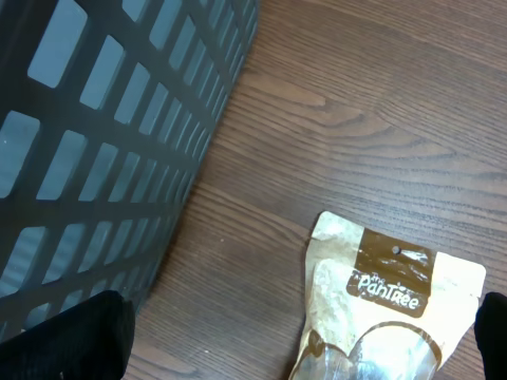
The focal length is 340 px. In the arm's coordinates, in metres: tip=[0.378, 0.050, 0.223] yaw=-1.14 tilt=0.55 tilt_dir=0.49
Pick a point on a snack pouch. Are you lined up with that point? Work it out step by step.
Snack pouch: at (393, 291)
Where the gripper would land: (300, 250)
Error right in the picture ≈ 0.082 m
Error up in the picture ≈ -0.033 m
Picture right, in the arm's axes = (cos(yaw), sin(yaw)) = (cos(-1.14), sin(-1.14)) = (0.418, -0.909)
Picture up, in the arm's axes = (-sin(yaw), cos(yaw)) = (0.909, 0.418)
Move = error right × picture right + error up × picture up = 0.082 × (0.418, -0.909) + (-0.033) × (0.909, 0.418) = (0.004, -0.088) m
New position = tip + move = (0.378, 0.050) + (0.004, -0.088) = (0.382, -0.038) m
Distance to move = √(0.004² + (-0.088)²) = 0.088 m
Lined up (within 0.02 m)? 0.088 ≥ 0.02, so no
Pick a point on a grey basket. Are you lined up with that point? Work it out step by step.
Grey basket: at (95, 78)
Where the gripper would land: (300, 250)
Error right in the picture ≈ -0.071 m
Error up in the picture ≈ 0.077 m
Picture right, in the arm's axes = (cos(yaw), sin(yaw)) = (cos(-1.14), sin(-1.14)) = (0.418, -0.909)
Picture up, in the arm's axes = (-sin(yaw), cos(yaw)) = (0.909, 0.418)
Move = error right × picture right + error up × picture up = -0.071 × (0.418, -0.909) + 0.077 × (0.909, 0.418) = (0.040, 0.097) m
New position = tip + move = (0.378, 0.050) + (0.040, 0.097) = (0.418, 0.147) m
Distance to move = √(0.040² + 0.097²) = 0.105 m
Lined up (within 0.02 m)? 0.105 ≥ 0.02, so no
